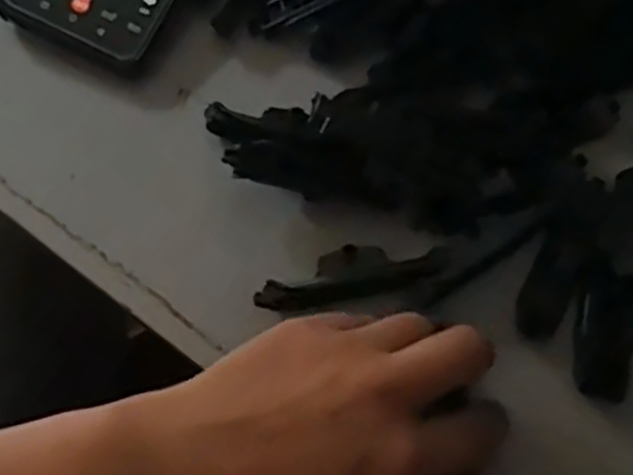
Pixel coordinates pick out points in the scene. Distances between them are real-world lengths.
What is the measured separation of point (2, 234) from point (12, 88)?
5.39 inches

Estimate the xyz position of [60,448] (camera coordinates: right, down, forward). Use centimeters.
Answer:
(-8.5, 7.0, 26.7)

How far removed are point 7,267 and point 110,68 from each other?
0.172m

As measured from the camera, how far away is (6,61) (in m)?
0.374

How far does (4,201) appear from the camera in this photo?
1.170ft

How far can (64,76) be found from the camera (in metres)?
0.372

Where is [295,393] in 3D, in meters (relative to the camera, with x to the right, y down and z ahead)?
(-0.007, 0.052, 0.270)

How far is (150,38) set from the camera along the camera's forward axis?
0.377 meters

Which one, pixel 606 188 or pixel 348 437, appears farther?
pixel 606 188

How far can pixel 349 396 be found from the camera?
0.878 ft

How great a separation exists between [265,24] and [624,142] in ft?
0.579

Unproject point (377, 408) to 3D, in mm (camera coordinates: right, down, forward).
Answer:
(20, 56, 268)

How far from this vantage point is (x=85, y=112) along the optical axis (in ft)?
1.213

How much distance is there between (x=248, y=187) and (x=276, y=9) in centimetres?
8.9

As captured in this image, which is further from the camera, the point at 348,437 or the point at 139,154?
the point at 139,154

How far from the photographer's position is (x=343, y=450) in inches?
10.42

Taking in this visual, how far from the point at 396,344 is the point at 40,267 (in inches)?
11.11

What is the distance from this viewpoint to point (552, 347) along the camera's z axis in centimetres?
35.0

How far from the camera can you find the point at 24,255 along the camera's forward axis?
484 mm

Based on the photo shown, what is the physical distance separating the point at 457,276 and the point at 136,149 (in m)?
0.155

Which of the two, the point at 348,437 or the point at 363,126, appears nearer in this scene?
the point at 348,437
